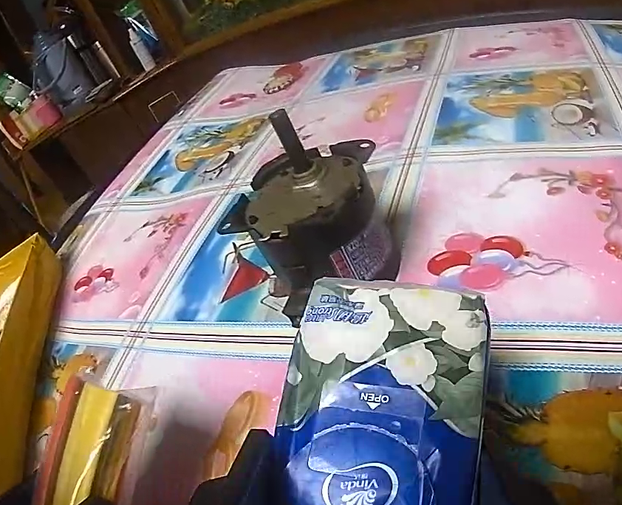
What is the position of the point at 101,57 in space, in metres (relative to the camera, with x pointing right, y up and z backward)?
(-0.811, 0.763, -1.496)

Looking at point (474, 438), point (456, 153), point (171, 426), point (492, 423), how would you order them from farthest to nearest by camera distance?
point (456, 153), point (171, 426), point (492, 423), point (474, 438)

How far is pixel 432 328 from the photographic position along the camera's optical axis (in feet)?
0.379

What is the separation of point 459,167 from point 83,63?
169.3 cm

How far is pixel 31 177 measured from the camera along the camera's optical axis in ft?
6.204

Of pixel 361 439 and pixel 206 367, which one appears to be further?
pixel 206 367

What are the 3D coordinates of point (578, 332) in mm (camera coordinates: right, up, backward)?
(106, -30, -156)

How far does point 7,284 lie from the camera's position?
0.382 metres

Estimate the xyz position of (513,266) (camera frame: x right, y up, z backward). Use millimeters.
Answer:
(92, -5, -194)

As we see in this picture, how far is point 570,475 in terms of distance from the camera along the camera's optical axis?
118 millimetres

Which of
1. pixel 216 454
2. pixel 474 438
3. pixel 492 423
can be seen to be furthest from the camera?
pixel 216 454

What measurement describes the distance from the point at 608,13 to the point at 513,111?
30.2 cm

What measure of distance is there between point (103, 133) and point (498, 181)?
159.9 centimetres

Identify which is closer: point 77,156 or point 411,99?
point 411,99

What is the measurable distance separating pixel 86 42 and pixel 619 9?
1727mm

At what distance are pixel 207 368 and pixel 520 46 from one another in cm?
40.8

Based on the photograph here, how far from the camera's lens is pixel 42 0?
1.642 metres

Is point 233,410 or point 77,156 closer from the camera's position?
point 233,410

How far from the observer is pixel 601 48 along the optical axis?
0.338 m

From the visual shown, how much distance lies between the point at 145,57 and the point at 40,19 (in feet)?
2.637

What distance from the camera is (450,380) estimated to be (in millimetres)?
106

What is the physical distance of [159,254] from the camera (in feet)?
1.103

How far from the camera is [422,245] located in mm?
227
